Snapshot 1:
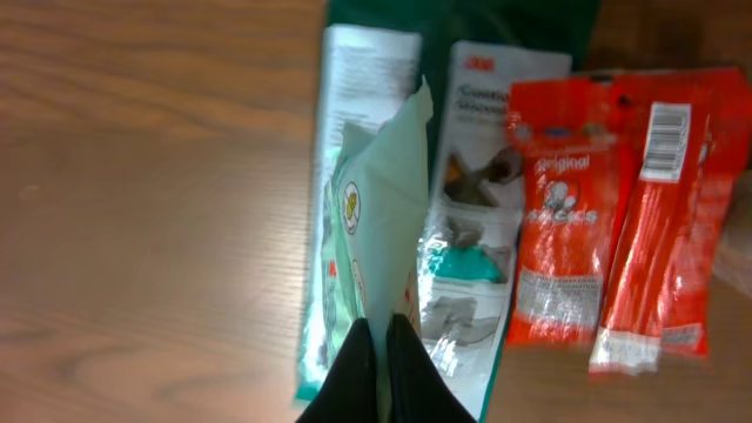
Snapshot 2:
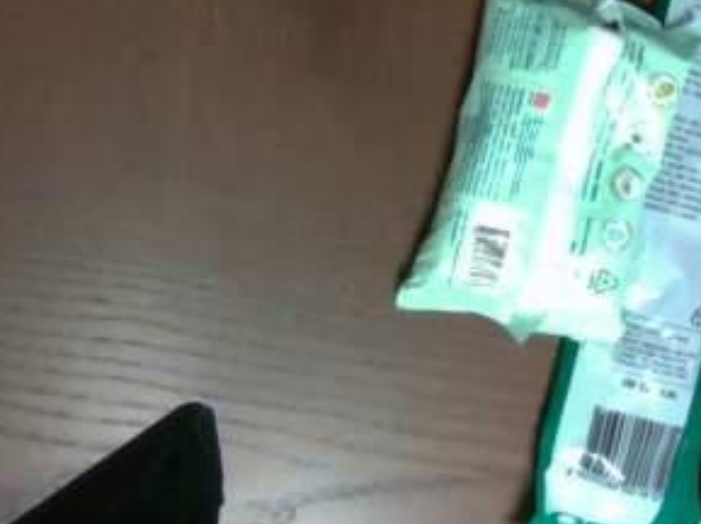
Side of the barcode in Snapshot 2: right.
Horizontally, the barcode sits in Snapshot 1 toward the right.
